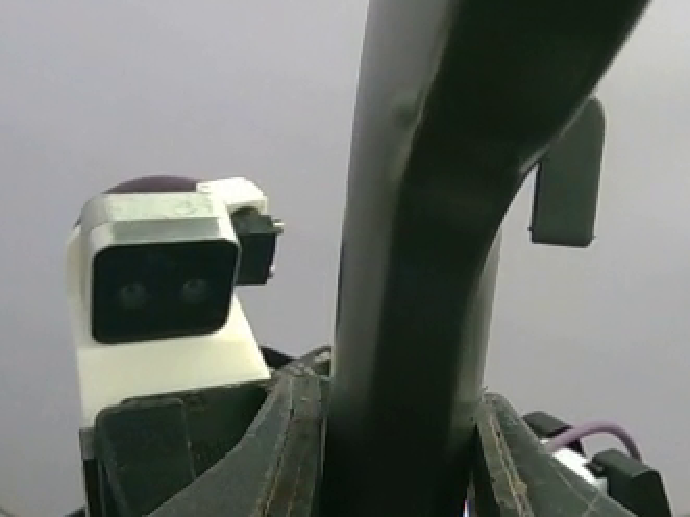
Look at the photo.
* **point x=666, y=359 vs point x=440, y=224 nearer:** point x=440, y=224
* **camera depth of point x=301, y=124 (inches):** 32.1
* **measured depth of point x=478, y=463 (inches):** 4.4
